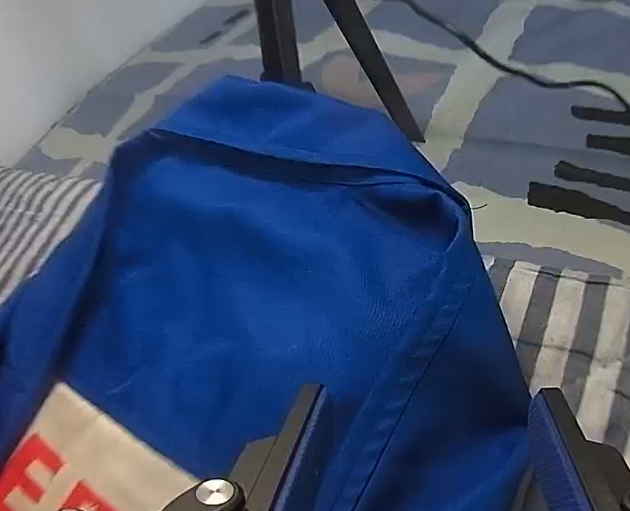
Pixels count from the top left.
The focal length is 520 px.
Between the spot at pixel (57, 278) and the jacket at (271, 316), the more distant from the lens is the spot at pixel (57, 278).
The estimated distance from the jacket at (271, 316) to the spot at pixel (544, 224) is 14.3 centimetres.
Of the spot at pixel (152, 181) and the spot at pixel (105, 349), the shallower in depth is the spot at pixel (105, 349).
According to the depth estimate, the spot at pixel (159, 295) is 25.4 centimetres from the camera.
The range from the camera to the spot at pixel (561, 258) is 22.5 centimetres.
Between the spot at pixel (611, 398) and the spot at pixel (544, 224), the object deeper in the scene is the spot at pixel (544, 224).
